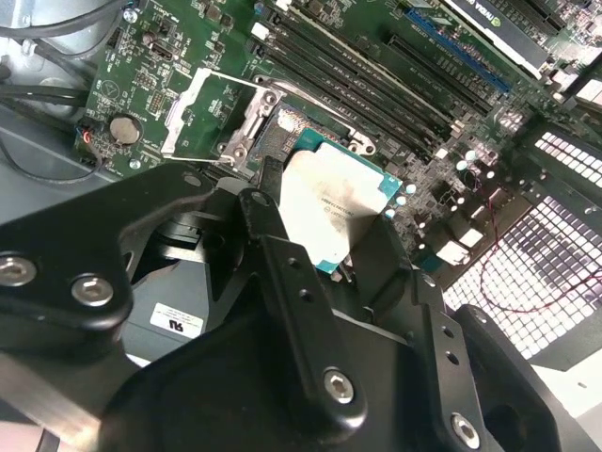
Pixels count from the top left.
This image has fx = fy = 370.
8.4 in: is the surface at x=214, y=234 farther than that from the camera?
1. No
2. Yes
1
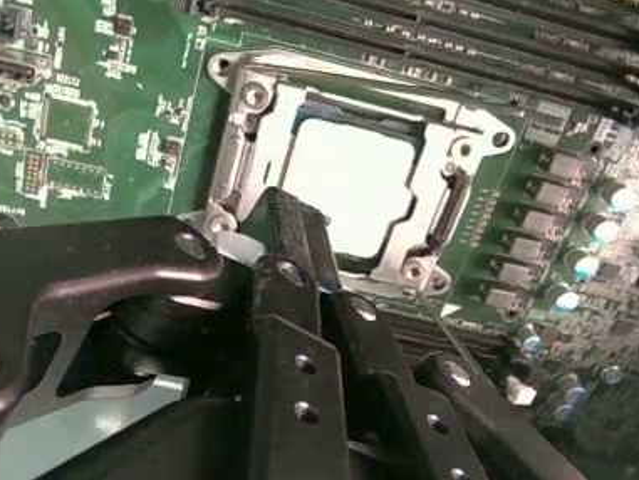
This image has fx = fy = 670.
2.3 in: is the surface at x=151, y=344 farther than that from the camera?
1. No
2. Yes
2
